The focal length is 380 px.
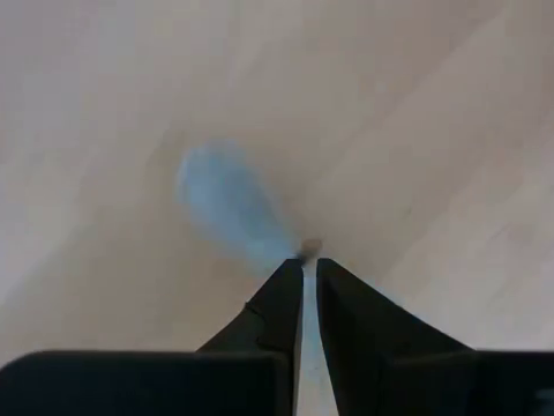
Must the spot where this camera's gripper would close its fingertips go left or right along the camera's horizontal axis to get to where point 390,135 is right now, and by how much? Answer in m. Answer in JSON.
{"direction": "right", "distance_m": 0.039}

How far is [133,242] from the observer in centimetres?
13.2

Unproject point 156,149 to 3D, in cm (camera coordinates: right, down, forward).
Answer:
(-4.3, -2.1, 13.1)

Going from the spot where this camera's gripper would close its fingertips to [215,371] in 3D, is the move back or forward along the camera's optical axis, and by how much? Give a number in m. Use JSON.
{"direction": "back", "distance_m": 0.075}

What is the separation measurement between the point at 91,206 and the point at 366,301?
9.8 centimetres

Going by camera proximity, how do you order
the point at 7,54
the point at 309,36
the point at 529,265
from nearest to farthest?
the point at 7,54, the point at 309,36, the point at 529,265

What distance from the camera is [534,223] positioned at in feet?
0.571

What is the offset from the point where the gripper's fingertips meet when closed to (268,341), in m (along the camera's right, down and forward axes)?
(-0.009, 0.002, -0.049)

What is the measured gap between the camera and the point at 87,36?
0.123m

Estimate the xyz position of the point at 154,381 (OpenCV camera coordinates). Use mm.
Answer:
(-12, 16, 35)

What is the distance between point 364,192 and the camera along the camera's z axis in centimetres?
15.2

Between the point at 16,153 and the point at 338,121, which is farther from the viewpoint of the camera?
the point at 338,121

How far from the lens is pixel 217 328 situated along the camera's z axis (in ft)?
0.467

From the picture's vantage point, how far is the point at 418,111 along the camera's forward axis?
0.155 metres

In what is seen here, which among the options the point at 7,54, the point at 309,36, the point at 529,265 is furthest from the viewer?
the point at 529,265

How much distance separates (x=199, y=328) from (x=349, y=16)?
132 mm

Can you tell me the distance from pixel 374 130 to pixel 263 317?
10.5 centimetres

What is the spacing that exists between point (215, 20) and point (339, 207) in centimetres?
8.3

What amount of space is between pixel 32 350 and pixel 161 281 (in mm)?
50

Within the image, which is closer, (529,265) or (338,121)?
(338,121)

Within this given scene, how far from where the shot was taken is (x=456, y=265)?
0.166 metres

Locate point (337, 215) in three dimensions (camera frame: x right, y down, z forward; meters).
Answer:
(0.024, 0.003, 0.150)

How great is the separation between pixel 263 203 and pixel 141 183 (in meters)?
0.045

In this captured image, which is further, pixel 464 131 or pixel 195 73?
pixel 464 131

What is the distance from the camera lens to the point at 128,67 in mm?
127

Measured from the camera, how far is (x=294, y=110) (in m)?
0.142

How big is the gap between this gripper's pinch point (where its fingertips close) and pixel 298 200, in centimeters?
4.3
